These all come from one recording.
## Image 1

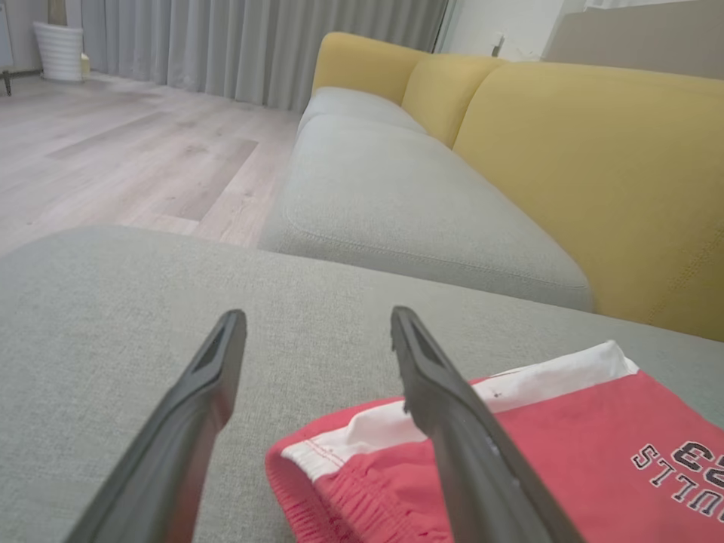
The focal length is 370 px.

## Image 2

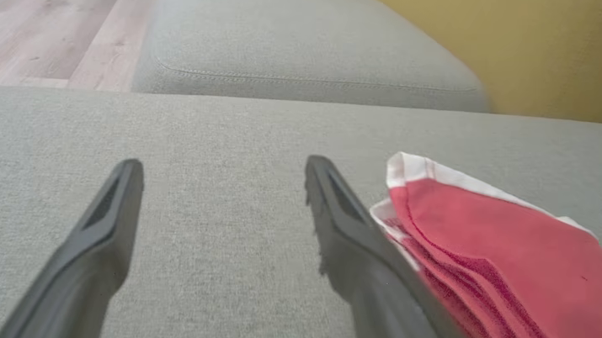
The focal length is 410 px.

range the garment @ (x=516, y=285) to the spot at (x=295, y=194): 13 cm
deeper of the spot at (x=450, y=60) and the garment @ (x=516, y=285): the spot at (x=450, y=60)
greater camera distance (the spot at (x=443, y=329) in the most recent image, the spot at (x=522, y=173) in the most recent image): the spot at (x=522, y=173) in the most recent image
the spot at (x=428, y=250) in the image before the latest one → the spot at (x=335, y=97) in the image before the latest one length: 171 cm
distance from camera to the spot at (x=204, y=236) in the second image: 25 cm
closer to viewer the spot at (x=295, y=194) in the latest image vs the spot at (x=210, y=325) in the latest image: the spot at (x=210, y=325) in the latest image
